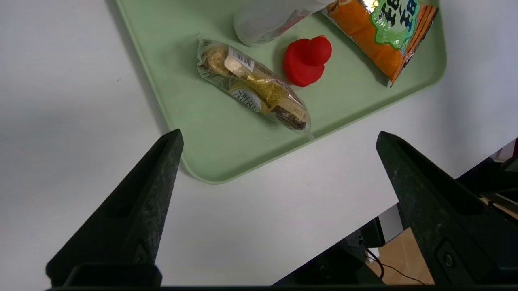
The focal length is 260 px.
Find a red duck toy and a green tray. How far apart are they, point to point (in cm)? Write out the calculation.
Red duck toy: at (308, 51), depth ~ 24.8 cm
Green tray: at (234, 140), depth ~ 26.2 cm
Difference in the image plane ~ 11.0 cm
Depth difference = 26.2 - 24.8 = 1.4 cm
Total distance = sqrt(difference in the image plane**2 + depth difference**2) = sqrt(11.0**2 + 1.4**2) = 11.1 cm
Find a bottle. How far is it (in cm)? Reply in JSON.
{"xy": [265, 17], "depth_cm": 19.9}
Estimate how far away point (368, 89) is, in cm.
32.3
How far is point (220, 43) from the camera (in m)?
0.219
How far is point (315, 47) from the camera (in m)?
0.243
